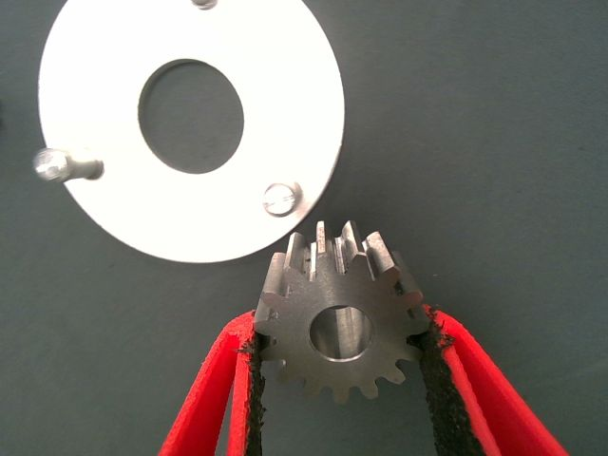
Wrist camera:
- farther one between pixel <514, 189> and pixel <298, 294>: pixel <514, 189>
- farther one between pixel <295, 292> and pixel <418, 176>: pixel <418, 176>
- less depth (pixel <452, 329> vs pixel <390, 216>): pixel <452, 329>
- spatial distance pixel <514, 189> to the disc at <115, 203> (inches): 7.5
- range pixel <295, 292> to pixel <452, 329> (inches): 1.4
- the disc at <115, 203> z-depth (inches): 6.7
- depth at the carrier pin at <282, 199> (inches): 6.4
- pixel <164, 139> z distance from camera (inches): 6.7
